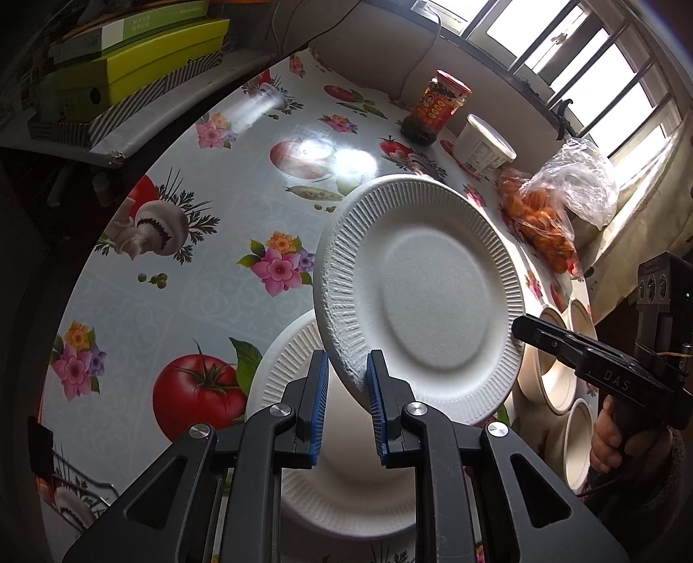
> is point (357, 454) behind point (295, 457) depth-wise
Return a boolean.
True
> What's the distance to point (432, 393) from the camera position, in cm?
14.4 cm.
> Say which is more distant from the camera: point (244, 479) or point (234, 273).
Point (234, 273).
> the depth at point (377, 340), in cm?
14.1 cm.
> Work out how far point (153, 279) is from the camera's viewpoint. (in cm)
15.9 cm.
